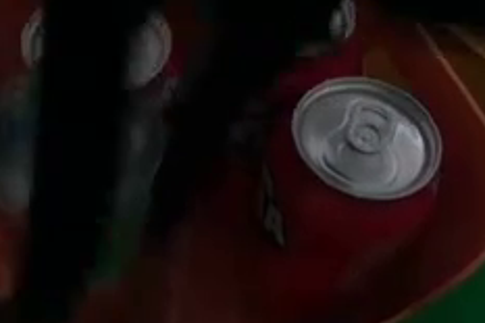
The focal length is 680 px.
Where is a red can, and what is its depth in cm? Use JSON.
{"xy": [350, 169], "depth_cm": 23.5}
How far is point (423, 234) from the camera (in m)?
0.270
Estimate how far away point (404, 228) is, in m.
0.238
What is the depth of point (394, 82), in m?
0.296
